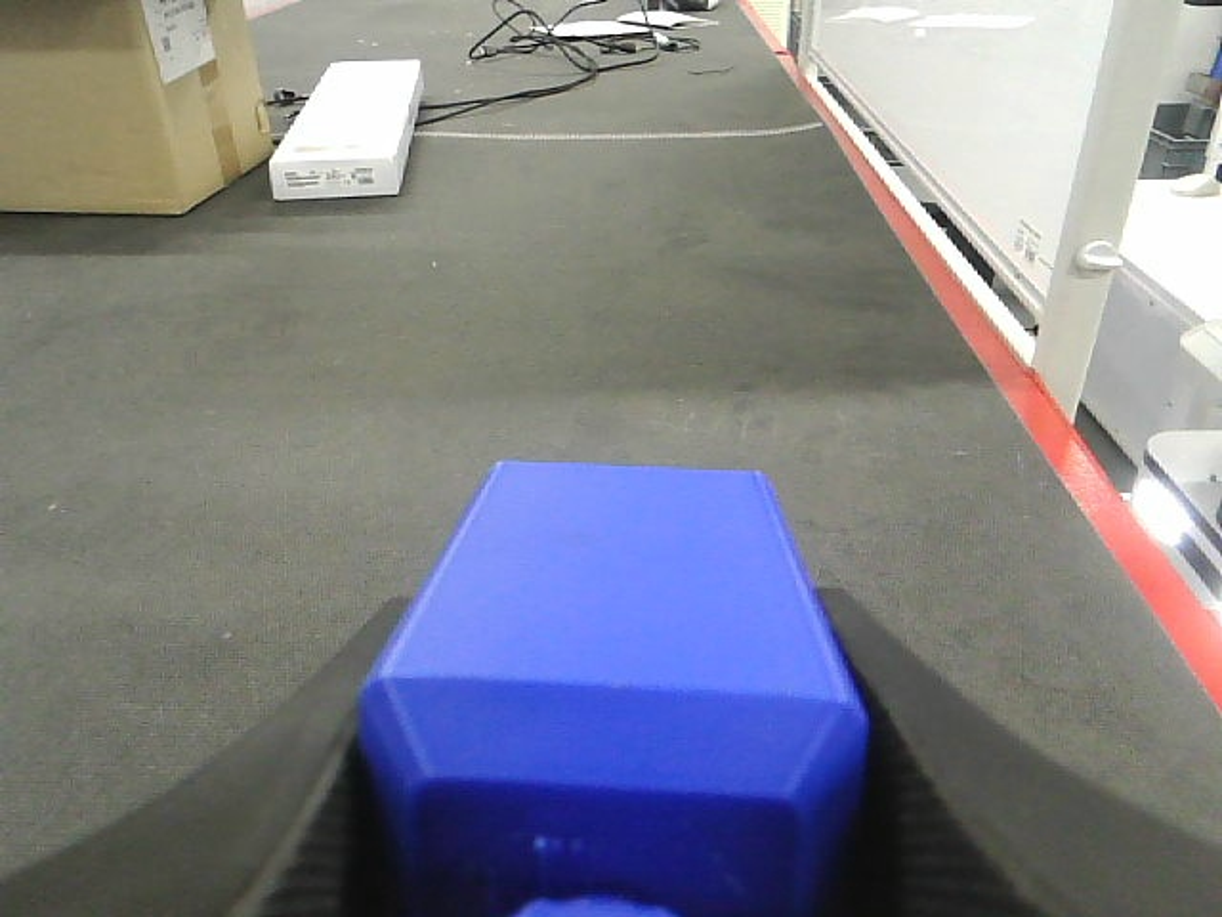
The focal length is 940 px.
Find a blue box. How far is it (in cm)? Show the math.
Location: (615, 717)
Edge pixels: (363, 689), (858, 689)
Apparent span = 858 - 363 = 495 px
True span: about 4.6 cm
Depth = focal length * true span / apparent span = 940 * 4.6 / 495 = 8.7 cm
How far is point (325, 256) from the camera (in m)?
0.932
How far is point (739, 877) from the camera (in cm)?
8.1
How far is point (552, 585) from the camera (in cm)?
10.1
